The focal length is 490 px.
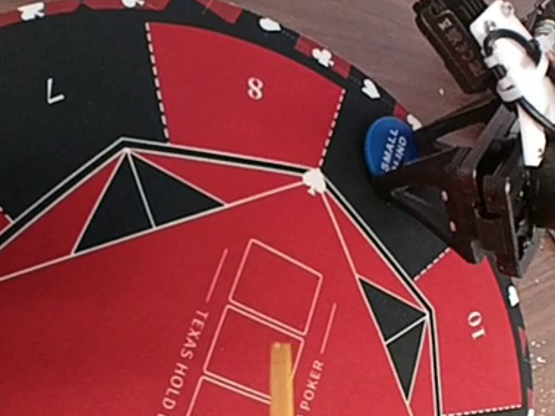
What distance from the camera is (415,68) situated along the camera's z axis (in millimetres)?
370

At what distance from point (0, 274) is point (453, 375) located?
264 millimetres

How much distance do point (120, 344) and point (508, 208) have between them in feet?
0.610

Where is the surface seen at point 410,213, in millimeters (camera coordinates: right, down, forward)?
(80, 3, 288)

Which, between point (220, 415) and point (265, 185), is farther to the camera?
point (265, 185)

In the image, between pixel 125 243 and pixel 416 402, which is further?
pixel 416 402

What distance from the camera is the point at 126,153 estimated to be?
9.18 inches

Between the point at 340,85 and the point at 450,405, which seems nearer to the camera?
the point at 450,405

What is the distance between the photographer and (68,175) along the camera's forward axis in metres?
0.216

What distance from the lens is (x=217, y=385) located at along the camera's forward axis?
0.715 feet

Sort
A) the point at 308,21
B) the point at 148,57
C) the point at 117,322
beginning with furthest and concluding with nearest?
the point at 308,21, the point at 148,57, the point at 117,322

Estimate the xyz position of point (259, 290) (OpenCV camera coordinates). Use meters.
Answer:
(-0.009, 0.041, 0.244)

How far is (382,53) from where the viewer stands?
1.169 feet

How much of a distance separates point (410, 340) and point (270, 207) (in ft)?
0.383

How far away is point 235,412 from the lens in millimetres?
217

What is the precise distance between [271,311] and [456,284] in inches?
5.53

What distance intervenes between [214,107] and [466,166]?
0.136 meters

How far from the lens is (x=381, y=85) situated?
0.342 m

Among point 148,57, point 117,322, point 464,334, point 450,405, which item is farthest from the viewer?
point 464,334

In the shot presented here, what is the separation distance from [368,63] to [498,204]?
17.0cm

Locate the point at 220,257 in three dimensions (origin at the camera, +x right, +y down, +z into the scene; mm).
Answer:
(-28, 24, 240)

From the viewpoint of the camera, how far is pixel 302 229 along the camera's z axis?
26.8cm

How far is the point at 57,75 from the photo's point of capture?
0.745ft
